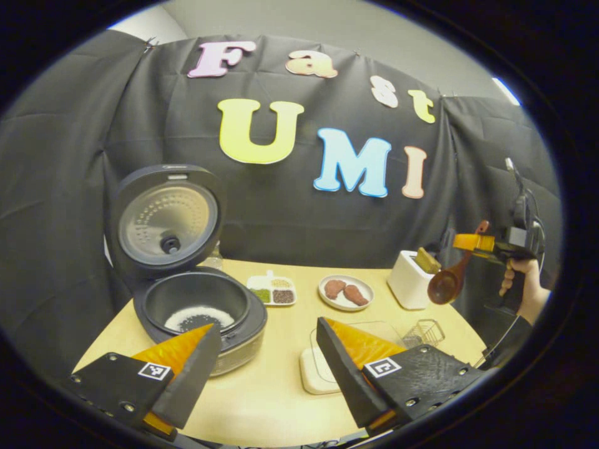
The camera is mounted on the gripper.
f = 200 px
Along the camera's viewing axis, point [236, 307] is 38.5 centimetres out.
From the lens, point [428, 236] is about 104.2 centimetres away.
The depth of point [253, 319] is 31.0 centimetres.
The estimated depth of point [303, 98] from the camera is 70.9 centimetres.
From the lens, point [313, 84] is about 69.7 centimetres away.
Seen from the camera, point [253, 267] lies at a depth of 75.7 centimetres.
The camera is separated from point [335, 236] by 92.6 centimetres.
